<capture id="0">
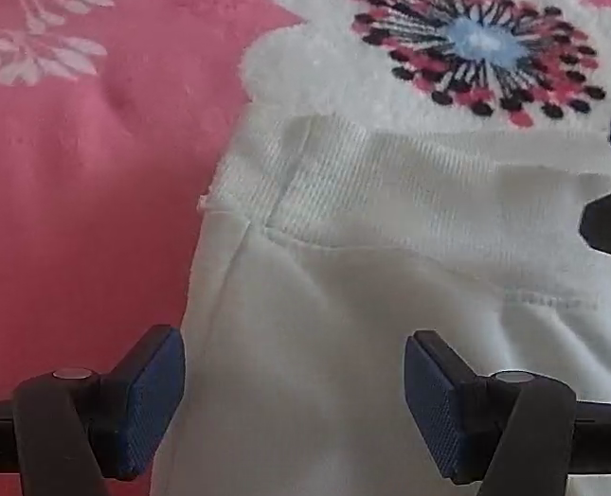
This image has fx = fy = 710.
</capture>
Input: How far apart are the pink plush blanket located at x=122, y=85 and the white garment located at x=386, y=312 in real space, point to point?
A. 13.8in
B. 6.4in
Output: B. 6.4in
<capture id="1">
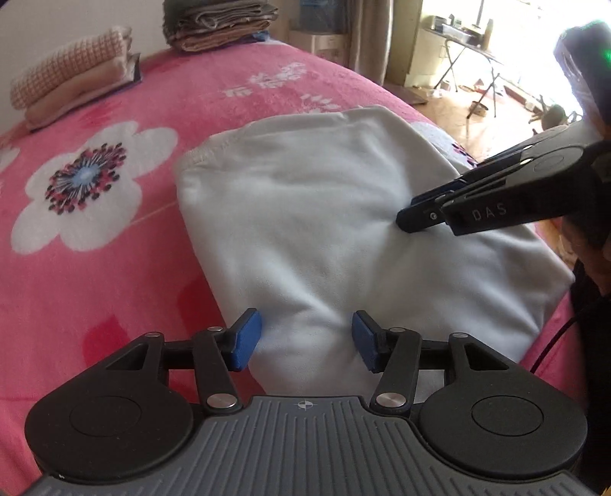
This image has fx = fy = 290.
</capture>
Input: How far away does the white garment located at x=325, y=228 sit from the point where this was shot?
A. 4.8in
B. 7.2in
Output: B. 7.2in
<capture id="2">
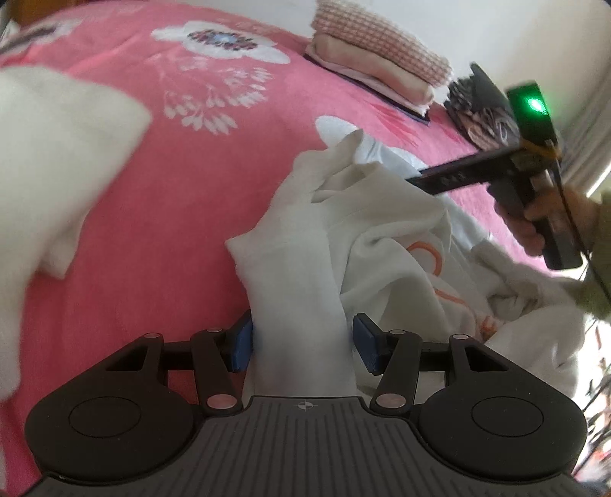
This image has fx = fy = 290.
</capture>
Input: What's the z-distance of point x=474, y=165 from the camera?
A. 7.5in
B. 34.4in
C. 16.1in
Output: A. 7.5in
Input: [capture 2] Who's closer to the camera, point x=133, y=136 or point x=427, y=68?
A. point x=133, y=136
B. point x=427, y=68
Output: A. point x=133, y=136
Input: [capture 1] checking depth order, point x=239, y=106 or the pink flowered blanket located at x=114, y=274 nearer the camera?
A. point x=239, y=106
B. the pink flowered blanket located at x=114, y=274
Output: B. the pink flowered blanket located at x=114, y=274
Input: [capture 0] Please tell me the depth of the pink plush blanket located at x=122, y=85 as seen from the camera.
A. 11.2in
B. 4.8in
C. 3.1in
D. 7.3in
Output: A. 11.2in
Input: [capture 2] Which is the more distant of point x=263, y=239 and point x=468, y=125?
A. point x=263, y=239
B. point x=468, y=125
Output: B. point x=468, y=125
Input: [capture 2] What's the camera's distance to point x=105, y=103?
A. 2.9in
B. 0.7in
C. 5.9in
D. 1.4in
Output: C. 5.9in
